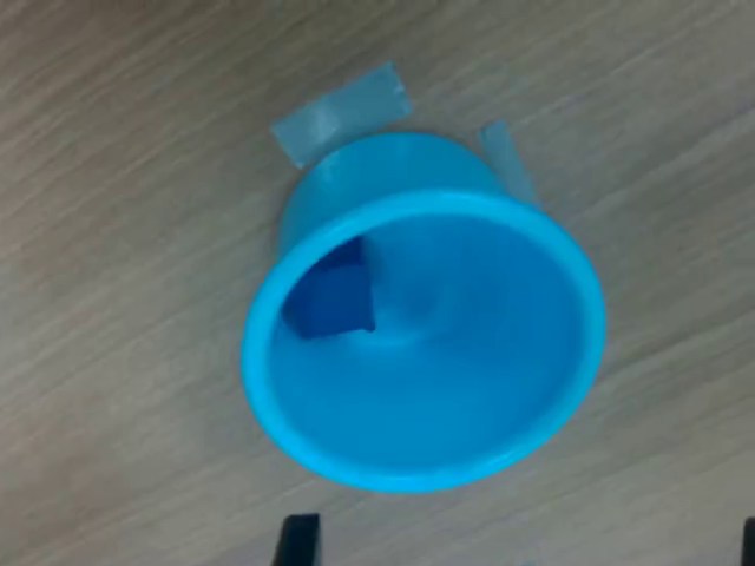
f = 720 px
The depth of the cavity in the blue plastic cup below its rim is 0.070 metres.
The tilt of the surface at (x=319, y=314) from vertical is 82 degrees.
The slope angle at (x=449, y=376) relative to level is 89 degrees.
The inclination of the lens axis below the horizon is 59 degrees.
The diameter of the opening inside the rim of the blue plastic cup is 0.091 metres.
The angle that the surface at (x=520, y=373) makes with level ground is 86 degrees.
